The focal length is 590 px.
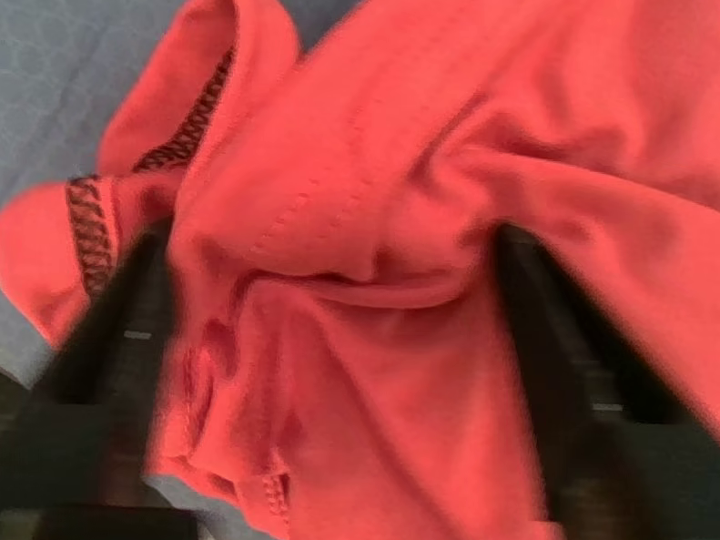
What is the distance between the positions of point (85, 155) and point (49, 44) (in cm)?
2.8

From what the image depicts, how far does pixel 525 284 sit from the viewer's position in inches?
4.22

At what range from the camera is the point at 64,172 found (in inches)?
5.57

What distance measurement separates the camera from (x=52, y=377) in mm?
74

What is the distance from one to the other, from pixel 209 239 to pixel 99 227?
0.083ft

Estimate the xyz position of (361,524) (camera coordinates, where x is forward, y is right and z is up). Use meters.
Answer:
(0.131, 0.000, -0.056)

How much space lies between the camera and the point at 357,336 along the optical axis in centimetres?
12.7

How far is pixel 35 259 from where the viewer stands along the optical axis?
0.111m

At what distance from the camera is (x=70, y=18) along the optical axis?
0.432 feet

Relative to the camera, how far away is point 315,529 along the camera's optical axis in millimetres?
133

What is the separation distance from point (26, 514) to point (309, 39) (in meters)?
0.121

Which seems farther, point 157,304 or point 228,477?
point 228,477

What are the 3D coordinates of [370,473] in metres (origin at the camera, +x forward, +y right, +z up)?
(0.130, 0.002, -0.044)

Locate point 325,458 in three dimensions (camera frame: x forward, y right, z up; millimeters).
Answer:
(131, -8, -42)

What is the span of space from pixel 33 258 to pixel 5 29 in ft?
0.203

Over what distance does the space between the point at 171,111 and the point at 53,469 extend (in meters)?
0.096

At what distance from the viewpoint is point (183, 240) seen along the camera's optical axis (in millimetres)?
105

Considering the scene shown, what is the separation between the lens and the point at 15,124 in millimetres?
137

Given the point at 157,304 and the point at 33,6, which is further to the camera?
the point at 33,6

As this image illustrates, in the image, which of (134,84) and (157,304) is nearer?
(157,304)

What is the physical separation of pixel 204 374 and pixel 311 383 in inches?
0.92
